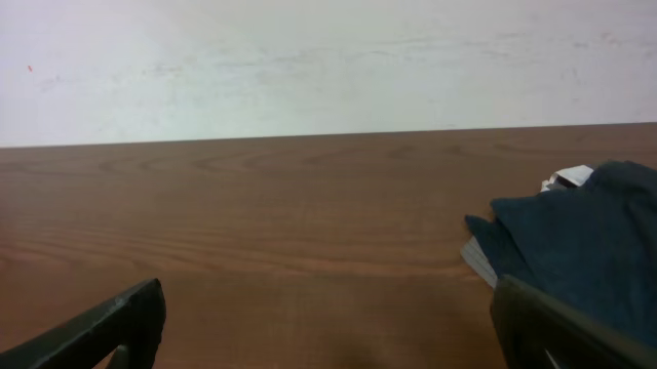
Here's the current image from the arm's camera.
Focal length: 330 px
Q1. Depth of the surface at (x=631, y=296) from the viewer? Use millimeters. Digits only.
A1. 245

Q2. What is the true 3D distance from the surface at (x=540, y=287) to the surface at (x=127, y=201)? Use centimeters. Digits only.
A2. 51.1

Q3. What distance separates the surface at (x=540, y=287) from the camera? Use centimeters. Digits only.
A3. 26.2

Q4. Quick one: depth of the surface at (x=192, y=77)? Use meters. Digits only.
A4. 0.601

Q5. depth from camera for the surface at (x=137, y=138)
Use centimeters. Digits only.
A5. 69.0

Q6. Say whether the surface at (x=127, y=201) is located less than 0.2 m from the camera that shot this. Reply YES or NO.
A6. NO

